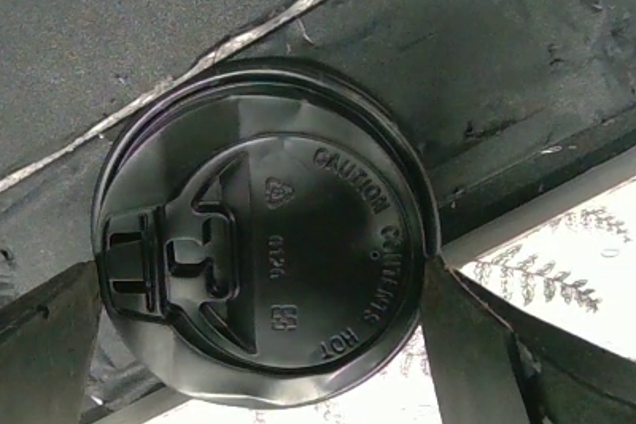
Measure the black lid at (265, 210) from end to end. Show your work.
Real size ≈ 8.1 cm
Endpoints: (265, 61), (265, 405)
Size in pixels = 405 − 61 = 344 px
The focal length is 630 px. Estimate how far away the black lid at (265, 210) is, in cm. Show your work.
Distance = focal length × real size ÷ size in pixels = 630 × 8.1 ÷ 344 = 14.8 cm
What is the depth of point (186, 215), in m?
0.14
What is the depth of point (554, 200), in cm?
16.0
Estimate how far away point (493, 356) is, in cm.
10.0
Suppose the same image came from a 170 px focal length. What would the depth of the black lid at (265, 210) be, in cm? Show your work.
Distance = focal length × real size ÷ size in pixels = 170 × 8.1 ÷ 344 = 4.0 cm
